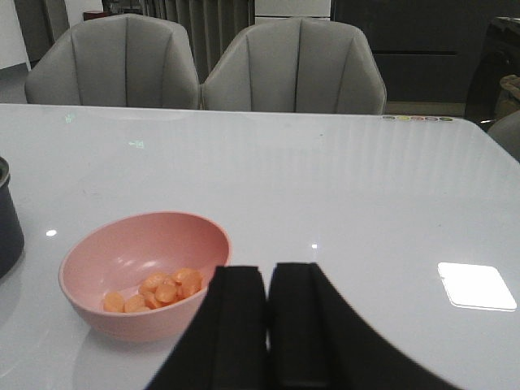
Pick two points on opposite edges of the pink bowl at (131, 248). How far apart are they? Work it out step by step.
Real size ≈ 12.9 cm
Edge pixels: (100, 331), (177, 212)
Size in pixels = √((177 - 100)² + (331 - 212)²) = 142 px
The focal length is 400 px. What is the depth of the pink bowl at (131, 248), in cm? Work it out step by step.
Distance from the camera = focal length × real size / size in pixels = 400 × 12.9 / 142 = 36.3 cm
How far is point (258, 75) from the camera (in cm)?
107.3
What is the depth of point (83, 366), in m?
0.301
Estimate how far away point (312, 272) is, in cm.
10.9
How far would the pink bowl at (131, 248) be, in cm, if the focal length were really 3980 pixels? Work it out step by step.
Distance from the camera = focal length × real size / size in pixels = 3980 × 12.9 / 142 = 361.6 cm
